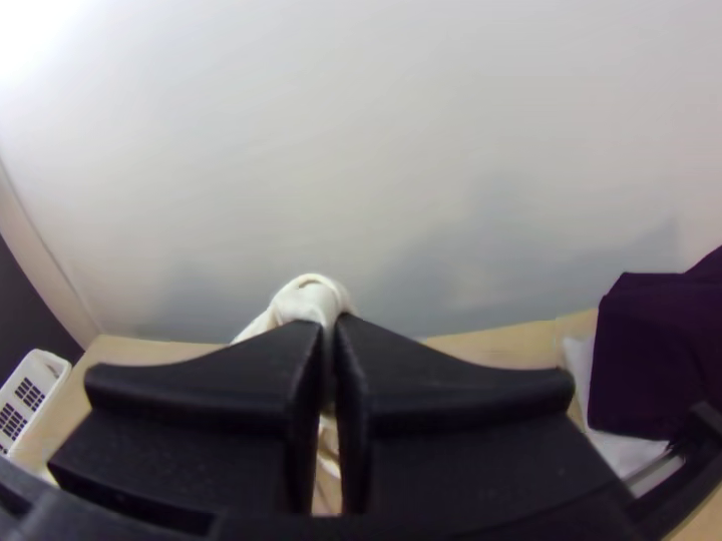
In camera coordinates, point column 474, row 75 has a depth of 13 in.
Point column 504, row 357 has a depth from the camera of 14 in.
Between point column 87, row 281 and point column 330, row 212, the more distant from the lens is point column 87, row 281.
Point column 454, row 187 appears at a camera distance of 17 in.
